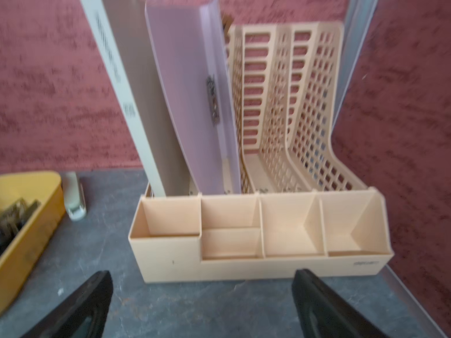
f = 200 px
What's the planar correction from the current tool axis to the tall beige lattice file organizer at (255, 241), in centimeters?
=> 7.7 cm to the right; 11.5 cm down
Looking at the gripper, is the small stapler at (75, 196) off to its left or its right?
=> left
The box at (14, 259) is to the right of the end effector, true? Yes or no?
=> no
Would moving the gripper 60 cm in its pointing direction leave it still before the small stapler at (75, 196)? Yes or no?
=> no
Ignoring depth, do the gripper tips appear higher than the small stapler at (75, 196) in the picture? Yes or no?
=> no
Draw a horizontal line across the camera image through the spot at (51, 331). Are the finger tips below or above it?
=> above
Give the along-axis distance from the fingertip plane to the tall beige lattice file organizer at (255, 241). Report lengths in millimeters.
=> 142 mm
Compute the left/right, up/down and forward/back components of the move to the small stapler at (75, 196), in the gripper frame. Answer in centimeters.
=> 23.9 cm to the left; 11.8 cm down; 24.9 cm forward
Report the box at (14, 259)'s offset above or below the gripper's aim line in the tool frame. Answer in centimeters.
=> 12.1 cm down
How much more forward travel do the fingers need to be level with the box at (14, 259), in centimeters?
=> 11.6 cm
